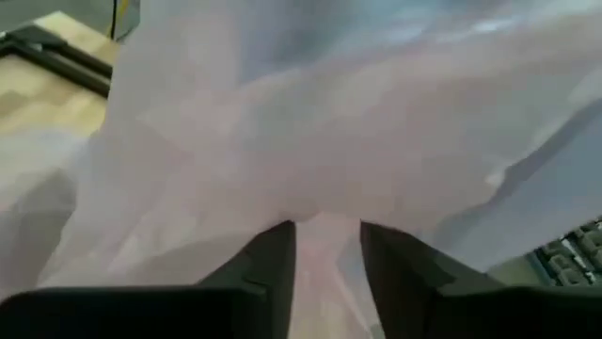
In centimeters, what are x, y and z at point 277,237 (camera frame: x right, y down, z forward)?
(-0.7, 1.7, 8.0)

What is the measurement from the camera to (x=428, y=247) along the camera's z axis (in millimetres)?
75

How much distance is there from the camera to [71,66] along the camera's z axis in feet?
1.830

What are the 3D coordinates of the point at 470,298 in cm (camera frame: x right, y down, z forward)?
(2.6, 2.0, 4.7)

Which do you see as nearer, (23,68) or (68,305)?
(68,305)

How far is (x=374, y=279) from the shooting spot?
0.283 feet

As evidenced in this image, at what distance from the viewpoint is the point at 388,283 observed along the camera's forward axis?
0.077 meters

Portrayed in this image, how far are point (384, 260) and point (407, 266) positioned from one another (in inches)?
0.50

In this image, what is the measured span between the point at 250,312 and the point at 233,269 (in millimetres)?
22

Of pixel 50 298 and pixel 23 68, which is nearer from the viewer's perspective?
pixel 50 298

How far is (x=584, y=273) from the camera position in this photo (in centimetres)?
273.2

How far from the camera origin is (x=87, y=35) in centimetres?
64.3

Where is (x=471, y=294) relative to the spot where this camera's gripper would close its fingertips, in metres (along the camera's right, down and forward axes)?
(0.016, 0.000, -0.062)

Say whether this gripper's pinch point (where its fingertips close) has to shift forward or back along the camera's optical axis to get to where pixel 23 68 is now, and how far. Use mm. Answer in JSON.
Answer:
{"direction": "forward", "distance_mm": 403}

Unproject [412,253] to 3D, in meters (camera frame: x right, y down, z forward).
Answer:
(0.026, 0.019, 0.071)

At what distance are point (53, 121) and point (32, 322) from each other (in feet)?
1.919

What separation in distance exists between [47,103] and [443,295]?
2.104 feet

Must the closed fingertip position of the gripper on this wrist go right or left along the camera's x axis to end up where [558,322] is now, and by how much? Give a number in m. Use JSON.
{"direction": "right", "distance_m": 0.021}

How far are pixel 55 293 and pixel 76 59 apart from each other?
712mm

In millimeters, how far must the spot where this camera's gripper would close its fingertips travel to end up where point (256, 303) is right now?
66

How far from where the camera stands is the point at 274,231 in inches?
3.36

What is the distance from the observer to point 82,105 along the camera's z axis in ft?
1.729

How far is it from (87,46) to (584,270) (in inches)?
151.54

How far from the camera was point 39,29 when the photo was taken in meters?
0.558

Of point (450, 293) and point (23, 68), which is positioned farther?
point (23, 68)
